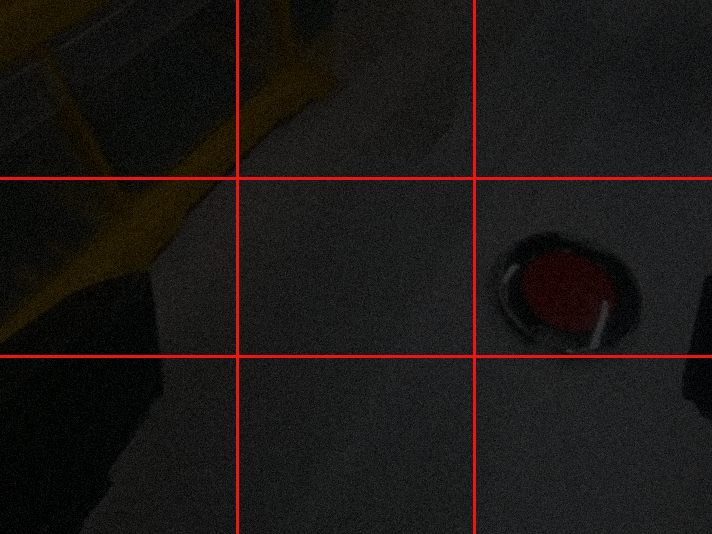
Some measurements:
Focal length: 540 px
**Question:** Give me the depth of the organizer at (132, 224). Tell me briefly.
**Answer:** The organizer at (132, 224) appears at a camera distance of 9.3 inches.

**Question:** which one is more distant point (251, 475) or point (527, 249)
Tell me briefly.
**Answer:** Ranking point (251, 475) and point (527, 249) by depth, the farther comes out as point (527, 249).

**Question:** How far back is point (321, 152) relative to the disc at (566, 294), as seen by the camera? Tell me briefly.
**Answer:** Subtracting the depth of the disc at (566, 294) from that of point (321, 152) gives 2.4 inches.

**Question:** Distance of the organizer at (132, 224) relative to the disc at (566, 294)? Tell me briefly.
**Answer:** The real-world distance between the disc at (566, 294) and the organizer at (132, 224) is approximately 7.5 inches.

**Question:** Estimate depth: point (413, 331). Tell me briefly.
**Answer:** The z-distance from the camera to point (413, 331) is 9.2 inches.

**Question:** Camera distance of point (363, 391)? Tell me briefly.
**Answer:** The z-distance from the camera to point (363, 391) is 8.6 inches.

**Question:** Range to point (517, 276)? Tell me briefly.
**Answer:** From the lens, point (517, 276) is about 9.3 inches away.

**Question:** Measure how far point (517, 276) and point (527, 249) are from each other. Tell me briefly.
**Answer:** A straight line from point (517, 276) to point (527, 249) would be 0.6 inches long.

